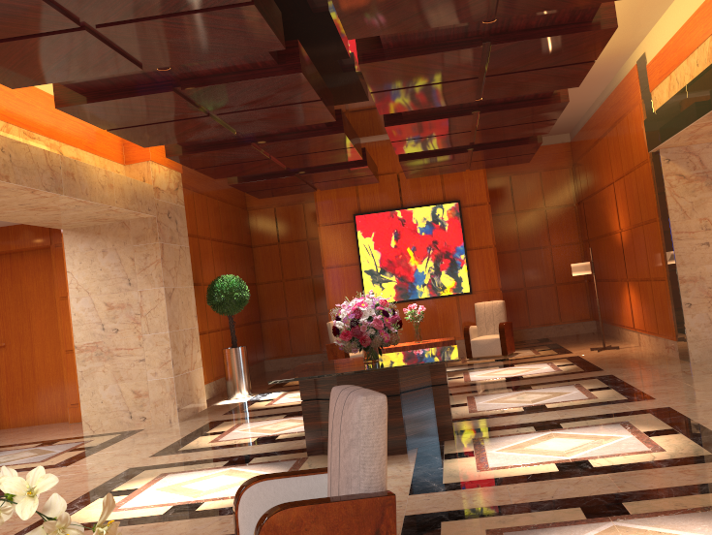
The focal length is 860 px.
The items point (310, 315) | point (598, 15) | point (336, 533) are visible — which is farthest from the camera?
point (310, 315)

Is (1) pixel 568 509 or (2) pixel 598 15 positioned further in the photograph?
(2) pixel 598 15

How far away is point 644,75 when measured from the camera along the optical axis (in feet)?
36.2

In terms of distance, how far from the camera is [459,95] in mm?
8797

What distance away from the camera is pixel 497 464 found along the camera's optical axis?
6.34 meters

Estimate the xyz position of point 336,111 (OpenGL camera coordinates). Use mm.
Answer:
(-227, 1838, -10098)

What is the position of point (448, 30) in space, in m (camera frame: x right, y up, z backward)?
(0.74, 1.90, -6.81)

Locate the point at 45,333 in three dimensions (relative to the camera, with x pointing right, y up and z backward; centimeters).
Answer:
(-478, -102, -1342)

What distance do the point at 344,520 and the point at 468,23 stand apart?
452cm

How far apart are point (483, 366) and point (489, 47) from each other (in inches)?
285

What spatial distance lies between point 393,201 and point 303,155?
479 centimetres

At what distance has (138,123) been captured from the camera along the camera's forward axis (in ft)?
27.5

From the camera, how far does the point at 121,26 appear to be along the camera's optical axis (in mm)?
5577

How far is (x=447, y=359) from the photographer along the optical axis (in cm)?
716

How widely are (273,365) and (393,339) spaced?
1092 cm

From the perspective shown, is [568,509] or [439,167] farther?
[439,167]

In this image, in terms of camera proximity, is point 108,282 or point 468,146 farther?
point 468,146

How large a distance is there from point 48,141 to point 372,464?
23.6 feet

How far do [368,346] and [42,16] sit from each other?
154 inches

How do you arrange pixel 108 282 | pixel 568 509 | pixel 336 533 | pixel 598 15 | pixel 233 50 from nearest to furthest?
pixel 336 533
pixel 568 509
pixel 233 50
pixel 598 15
pixel 108 282

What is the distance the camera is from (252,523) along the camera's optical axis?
3866mm

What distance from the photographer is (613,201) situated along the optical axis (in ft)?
45.7

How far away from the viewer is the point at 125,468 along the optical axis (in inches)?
329
